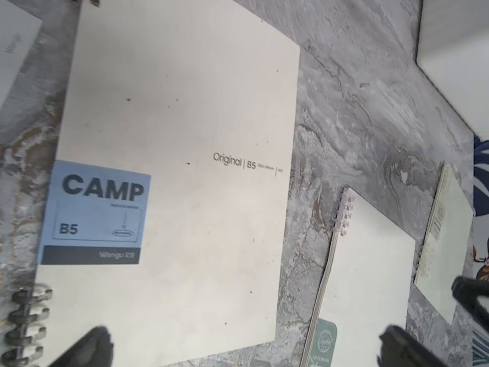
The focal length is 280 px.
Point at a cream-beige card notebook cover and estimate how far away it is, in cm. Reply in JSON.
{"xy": [160, 252], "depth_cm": 19.9}
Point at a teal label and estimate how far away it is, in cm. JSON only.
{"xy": [320, 356], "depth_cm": 29.6}
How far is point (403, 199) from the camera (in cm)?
41.2
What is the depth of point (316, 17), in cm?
31.2
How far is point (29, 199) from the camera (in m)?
0.158
